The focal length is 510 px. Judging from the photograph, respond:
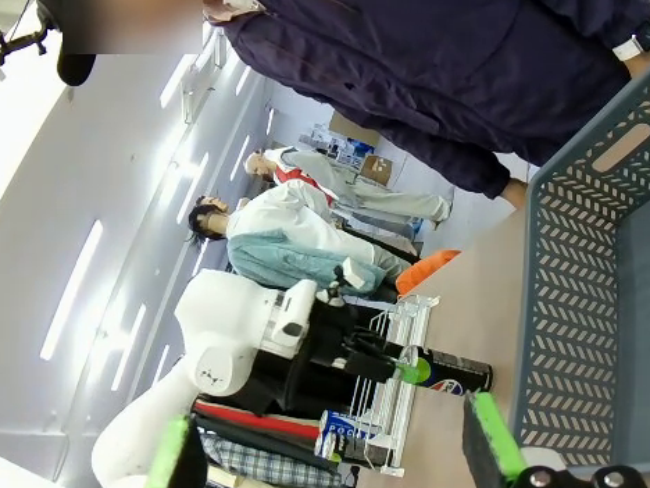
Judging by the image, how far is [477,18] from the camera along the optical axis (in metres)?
0.539

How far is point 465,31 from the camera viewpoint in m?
0.553

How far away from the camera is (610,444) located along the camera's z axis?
42.0 cm

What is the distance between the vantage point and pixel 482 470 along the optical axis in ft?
0.400

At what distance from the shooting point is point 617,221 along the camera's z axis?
1.687ft
